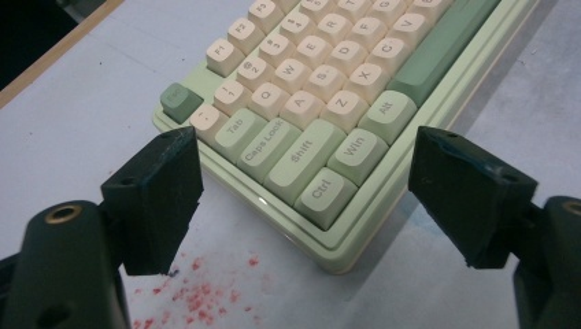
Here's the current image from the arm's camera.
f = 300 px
<question>narrower than 37mm, the Ctrl key at <325, 196>? (yes/no)</question>
<answer>Yes</answer>
